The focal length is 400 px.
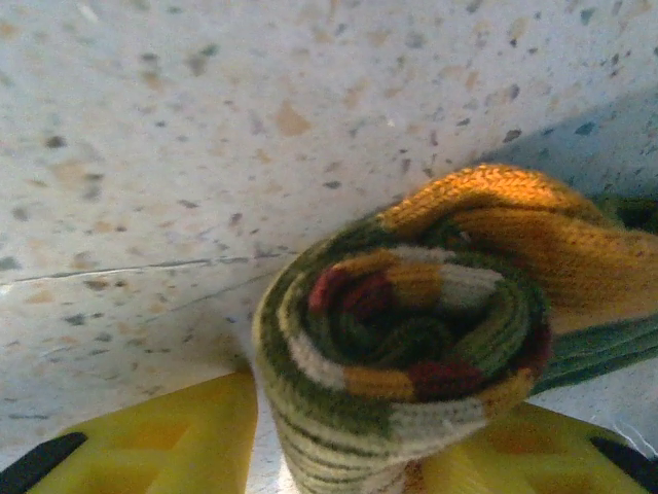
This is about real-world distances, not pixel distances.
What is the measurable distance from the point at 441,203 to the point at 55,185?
5.8cm

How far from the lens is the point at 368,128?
6.2 cm

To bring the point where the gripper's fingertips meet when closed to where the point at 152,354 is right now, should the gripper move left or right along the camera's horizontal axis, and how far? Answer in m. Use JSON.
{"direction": "left", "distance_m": 0.035}

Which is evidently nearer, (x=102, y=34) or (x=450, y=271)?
(x=102, y=34)

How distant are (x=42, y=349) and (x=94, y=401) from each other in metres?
0.018

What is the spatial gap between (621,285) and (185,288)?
7.3 cm

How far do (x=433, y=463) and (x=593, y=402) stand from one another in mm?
206

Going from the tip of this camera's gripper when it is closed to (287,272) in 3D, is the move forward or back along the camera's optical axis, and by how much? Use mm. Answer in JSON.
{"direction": "back", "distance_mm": 24}

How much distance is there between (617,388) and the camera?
0.724 ft

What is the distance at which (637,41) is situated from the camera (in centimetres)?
7.1

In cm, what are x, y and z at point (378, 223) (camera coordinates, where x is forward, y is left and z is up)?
(7.2, -0.9, 0.4)

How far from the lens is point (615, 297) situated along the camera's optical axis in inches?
2.64

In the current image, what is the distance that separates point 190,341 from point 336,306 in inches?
1.29

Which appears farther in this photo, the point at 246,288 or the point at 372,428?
the point at 246,288

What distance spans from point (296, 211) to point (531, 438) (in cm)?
5.3

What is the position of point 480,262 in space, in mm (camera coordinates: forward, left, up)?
(65, -25, -3)

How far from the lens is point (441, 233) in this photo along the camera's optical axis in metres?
0.070

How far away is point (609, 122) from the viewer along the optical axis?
0.081 m

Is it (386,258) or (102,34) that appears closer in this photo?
(102,34)

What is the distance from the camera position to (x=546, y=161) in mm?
82

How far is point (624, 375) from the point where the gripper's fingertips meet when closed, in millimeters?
197

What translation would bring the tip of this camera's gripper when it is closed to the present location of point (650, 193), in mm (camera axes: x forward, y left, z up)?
(12, -84, 48)

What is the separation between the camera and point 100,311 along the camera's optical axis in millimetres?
65

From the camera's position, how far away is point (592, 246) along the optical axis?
0.208 feet

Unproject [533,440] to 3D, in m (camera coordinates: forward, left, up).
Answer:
(0.064, -0.033, -0.031)
